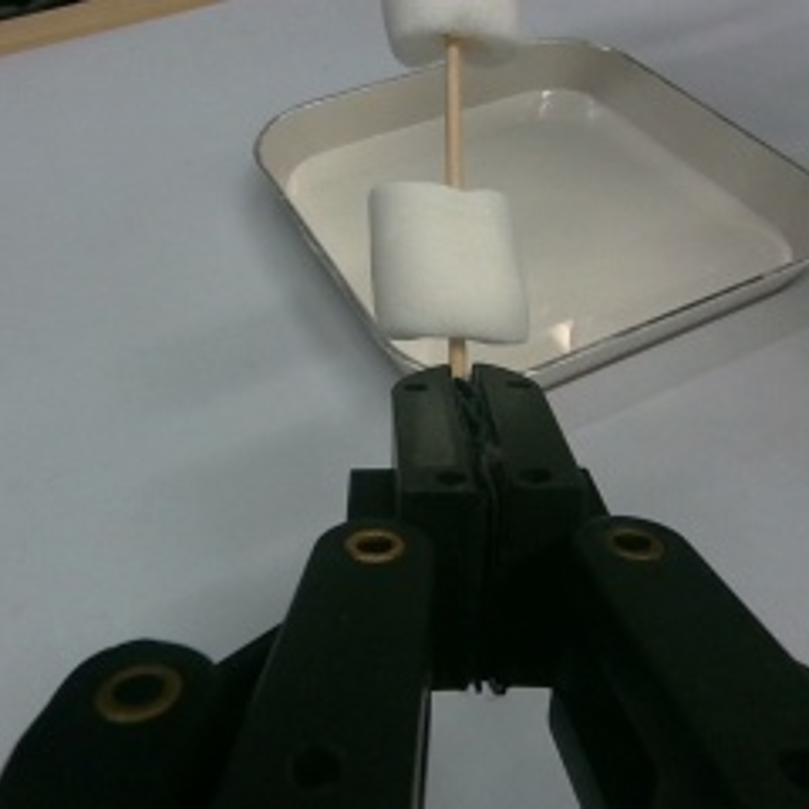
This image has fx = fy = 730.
From the look of it, the tray is 9.6 inches from the camera.
The tray at 672,217 and the marshmallow at 446,284 sit about 5.8 inches from each other.
To fit around the marshmallow at 446,284, the fingers should spread 1.1 inches.
The thin wooden skewer at 453,42 appears at a camera distance of 6.2 inches.
